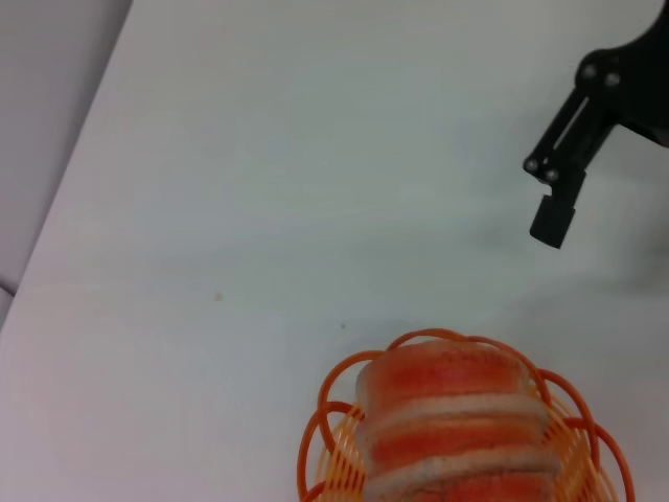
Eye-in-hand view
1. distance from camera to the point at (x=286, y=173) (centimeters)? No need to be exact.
39cm.
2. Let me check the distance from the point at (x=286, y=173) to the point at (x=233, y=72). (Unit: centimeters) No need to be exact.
12cm.
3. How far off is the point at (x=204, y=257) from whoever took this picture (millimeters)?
378mm.
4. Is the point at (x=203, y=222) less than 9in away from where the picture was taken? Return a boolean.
False
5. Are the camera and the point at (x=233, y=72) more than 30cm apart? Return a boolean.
True
